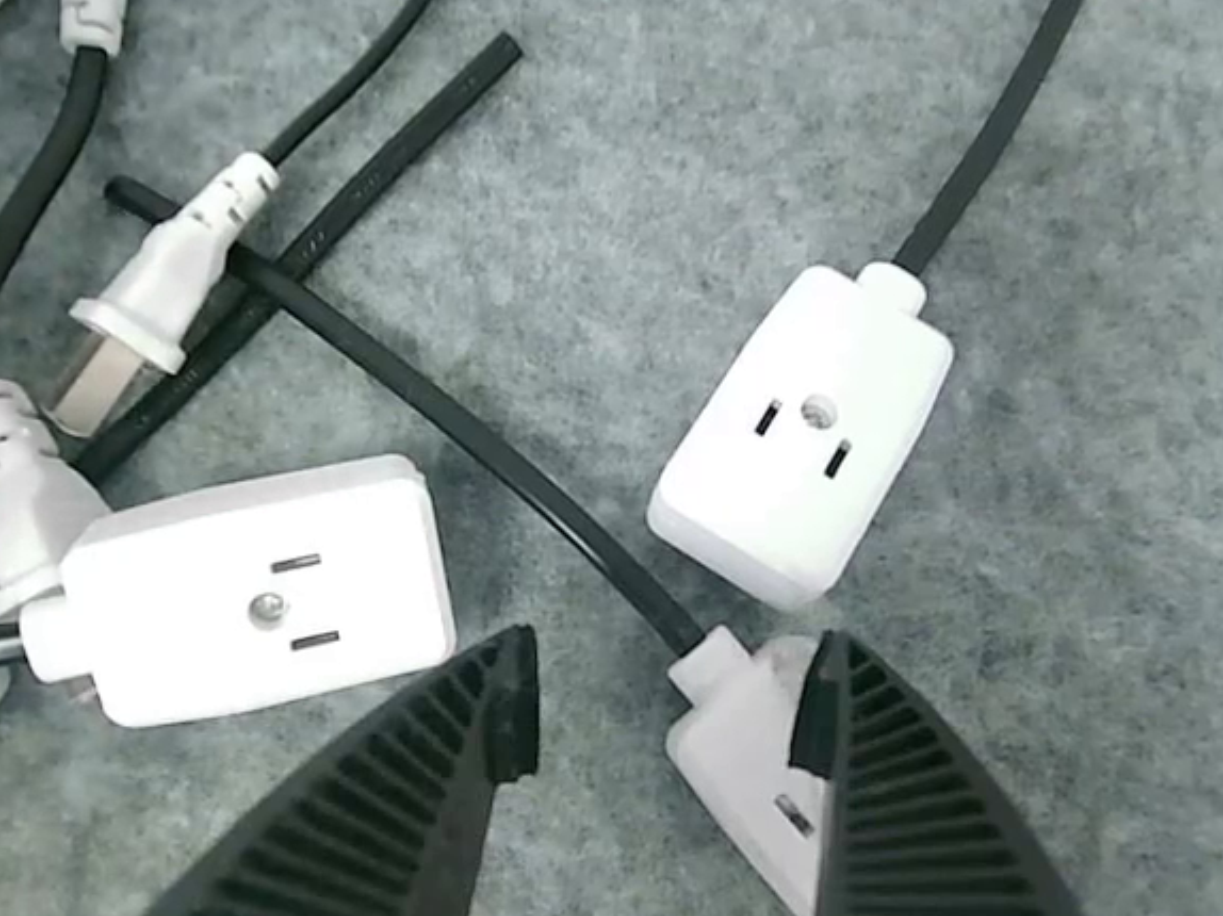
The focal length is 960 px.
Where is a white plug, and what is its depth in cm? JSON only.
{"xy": [772, 488], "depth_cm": 14.2}
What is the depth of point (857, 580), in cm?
16.4
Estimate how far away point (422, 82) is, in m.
0.176
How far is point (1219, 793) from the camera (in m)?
0.160
